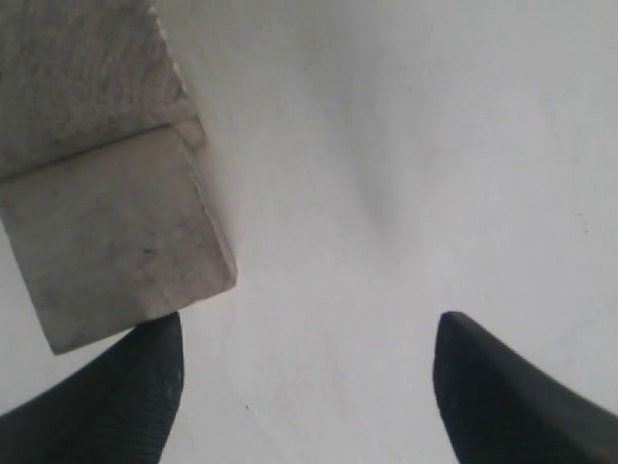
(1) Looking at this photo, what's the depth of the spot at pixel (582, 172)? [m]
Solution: 0.152
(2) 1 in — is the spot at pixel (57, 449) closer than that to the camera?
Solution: No.
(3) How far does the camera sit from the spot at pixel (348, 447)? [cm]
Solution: 14.1
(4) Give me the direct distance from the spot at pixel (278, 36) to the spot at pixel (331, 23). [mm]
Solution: 17
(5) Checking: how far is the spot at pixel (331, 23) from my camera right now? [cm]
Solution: 14.4
